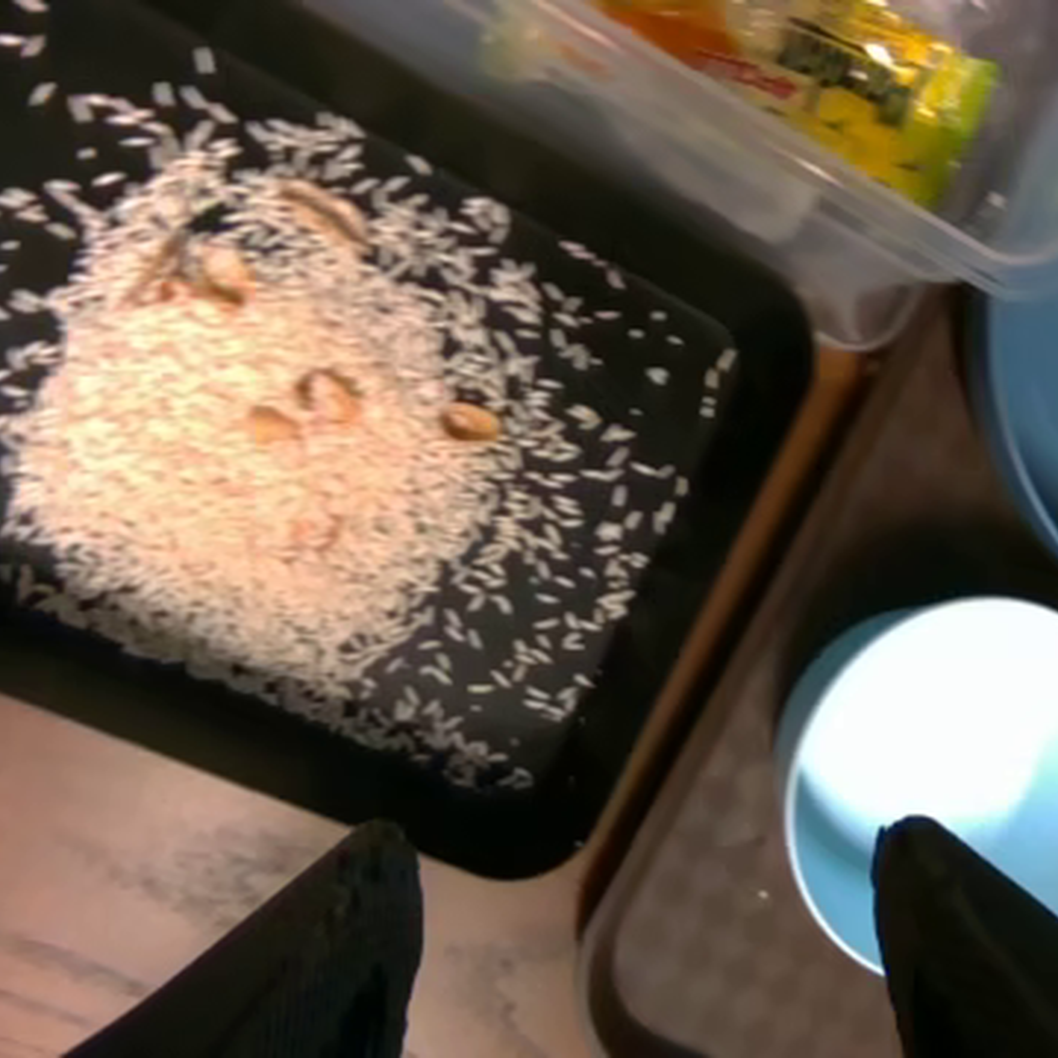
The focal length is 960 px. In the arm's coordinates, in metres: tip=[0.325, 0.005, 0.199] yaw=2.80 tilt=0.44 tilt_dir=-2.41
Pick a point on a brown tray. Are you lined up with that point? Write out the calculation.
Brown tray: pixel (721, 980)
Going straight down, the gripper lands at: (486, 591)
Error right in the picture ≈ 0.080 m
Error up in the picture ≈ -0.135 m
Picture right, in the arm's axes = (cos(yaw), sin(yaw)) = (cos(2.80), sin(2.80)) = (-0.942, 0.335)
Picture up, in the arm's axes = (-sin(yaw), cos(yaw)) = (-0.335, -0.942)
Move = error right × picture right + error up × picture up = 0.080 × (-0.942, 0.335) + (-0.135) × (-0.335, -0.942) = (-0.030, 0.154) m
Target = tip + move = (0.325, 0.005) + (-0.030, 0.154) = (0.295, 0.159) m
Distance to move = √((-0.030)² + 0.154²) = 0.157 m
Lined up (within 0.02 m)? 0.157 ≥ 0.02, so no
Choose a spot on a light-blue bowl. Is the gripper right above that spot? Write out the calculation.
Light-blue bowl: pixel (962, 718)
Going straight down, the gripper lands at: (486, 591)
Error right in the picture ≈ 0.163 m
Error up in the picture ≈ -0.045 m
Picture right, in the arm's axes = (cos(yaw), sin(yaw)) = (cos(2.80), sin(2.80)) = (-0.942, 0.335)
Picture up, in the arm's axes = (-sin(yaw), cos(yaw)) = (-0.335, -0.942)
Move = error right × picture right + error up × picture up = 0.163 × (-0.942, 0.335) + (-0.045) × (-0.335, -0.942) = (-0.138, 0.097) m
Target = tip + move = (0.325, 0.005) + (-0.138, 0.097) = (0.187, 0.102) m
Distance to move = √((-0.138)² + 0.097²) = 0.169 m
Lined up (within 0.02 m)? 0.169 ≥ 0.02, so no
